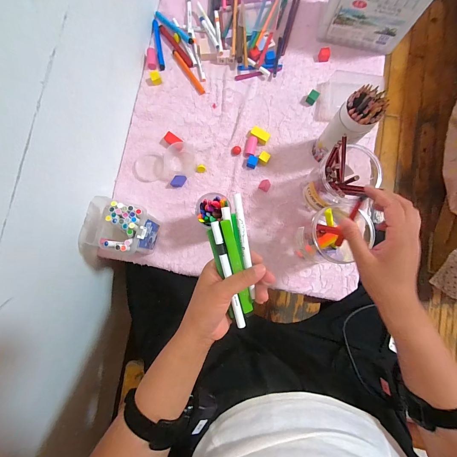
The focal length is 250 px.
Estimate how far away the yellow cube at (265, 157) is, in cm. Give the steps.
Edge pixels: (267, 152), (260, 164)
Real size across the view ≈ 2.9 cm
Apparent size = √((267 − 260)² + (164 − 152)²) = 14 px
Distance = focal length × real size ÷ apparent size = 250 × 2.9 ÷ 14 = 51.8 cm
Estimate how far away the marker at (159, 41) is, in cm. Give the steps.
Edge pixels: (154, 18), (162, 71)
Real size across the view ≈ 12.5 cm
Apparent size = √((162 − 154)² + (71 − 18)²) = 54 px
Distance = focal length × real size ÷ apparent size = 250 × 12.5 ÷ 54 = 57.9 cm
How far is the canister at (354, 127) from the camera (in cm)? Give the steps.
Edge pixels: (382, 90), (316, 160)
Real size across the view ≈ 17.9 cm
Apparent size = √((382 − 316)² + (160 − 90)²) = 96 px
Distance = focal length × real size ÷ apparent size = 250 × 17.9 ÷ 96 = 46.6 cm
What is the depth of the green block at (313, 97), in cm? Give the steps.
Edge pixels: (317, 91), (307, 104)
Real size across the view ≈ 3.6 cm
Apparent size = √((317 − 307)² + (104 − 91)²) = 16 px
Distance = focal length × real size ÷ apparent size = 250 × 3.6 ÷ 16 = 56.2 cm
